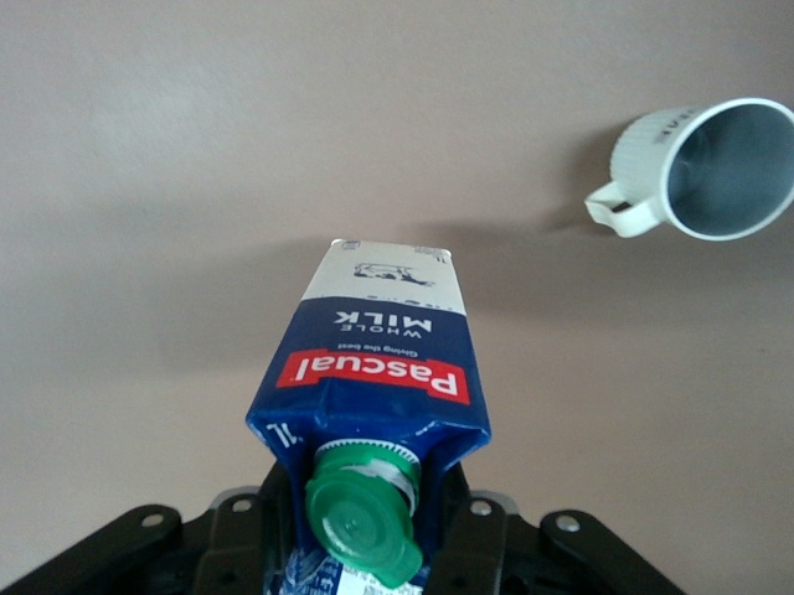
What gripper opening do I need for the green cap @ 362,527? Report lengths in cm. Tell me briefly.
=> Just about 2.8 cm.
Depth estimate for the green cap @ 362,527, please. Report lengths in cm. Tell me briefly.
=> I'd say 12.3 cm.
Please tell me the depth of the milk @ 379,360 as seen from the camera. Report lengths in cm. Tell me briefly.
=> Depth: 15.6 cm.
